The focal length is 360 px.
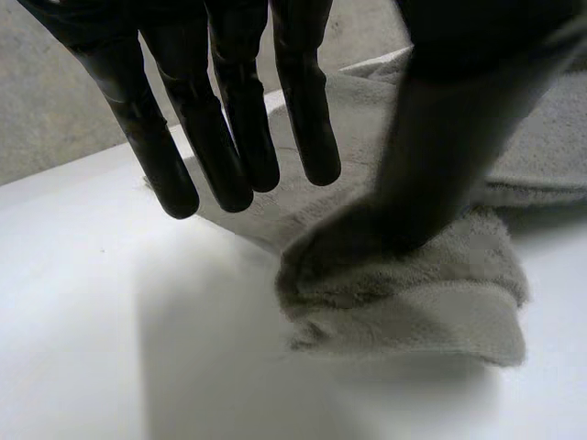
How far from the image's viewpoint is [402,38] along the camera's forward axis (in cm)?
72.8

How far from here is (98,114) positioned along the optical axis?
55.1 centimetres

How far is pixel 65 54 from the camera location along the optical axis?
0.507m

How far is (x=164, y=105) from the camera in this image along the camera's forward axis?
0.583 meters

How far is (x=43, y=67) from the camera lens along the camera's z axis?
50.2 cm

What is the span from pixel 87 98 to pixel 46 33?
92 millimetres

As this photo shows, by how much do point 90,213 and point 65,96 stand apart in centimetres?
28.1

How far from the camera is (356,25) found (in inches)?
26.55

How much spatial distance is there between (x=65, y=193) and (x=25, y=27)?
249 millimetres

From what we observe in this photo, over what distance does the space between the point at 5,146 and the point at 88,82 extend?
15.0 cm

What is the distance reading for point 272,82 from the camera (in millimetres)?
648

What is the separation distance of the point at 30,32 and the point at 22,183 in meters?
0.207

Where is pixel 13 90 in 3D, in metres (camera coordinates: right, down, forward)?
(-0.392, -0.185, 0.497)

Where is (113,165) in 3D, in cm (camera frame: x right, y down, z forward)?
(-24.3, -7.7, 48.0)

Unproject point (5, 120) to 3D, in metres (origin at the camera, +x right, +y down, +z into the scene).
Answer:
(-0.409, -0.146, 0.506)

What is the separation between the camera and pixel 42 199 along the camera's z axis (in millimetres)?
429

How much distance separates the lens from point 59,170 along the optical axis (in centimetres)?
52.8
